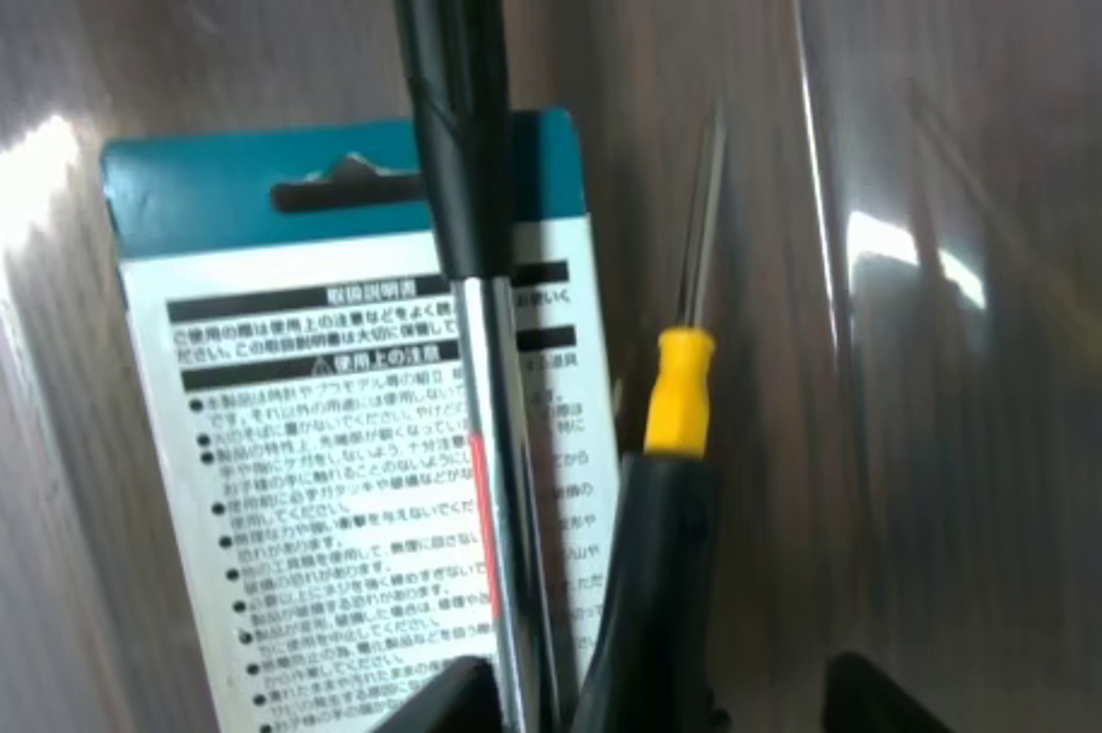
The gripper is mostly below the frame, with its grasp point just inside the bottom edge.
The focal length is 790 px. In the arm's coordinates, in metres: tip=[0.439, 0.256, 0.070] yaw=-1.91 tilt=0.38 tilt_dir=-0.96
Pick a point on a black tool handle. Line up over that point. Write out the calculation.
Black tool handle: pixel (466, 189)
Spot straight below the gripper: (587, 586)
Offset right in the picture: about -0.020 m
Offset up in the picture: about 0.068 m
Picture right, in the arm's axes = (cos(yaw), sin(yaw)) = (cos(-1.91), sin(-1.91)) = (-0.333, -0.943)
Picture up, in the arm's axes = (-sin(yaw), cos(yaw)) = (0.943, -0.333)
Move = offset right * picture right + offset up * picture up = -0.020 * (-0.333, -0.943) + 0.068 * (0.943, -0.333) = (0.071, -0.004) m
Goal = tip + move = (0.439, 0.256) + (0.071, -0.004) = (0.510, 0.252) m
Distance to move = sqrt(0.071^2 + (-0.004)^2) = 0.071 m
Lined up to begin with (within 0.02 m)? 0.071 >= 0.02, so no
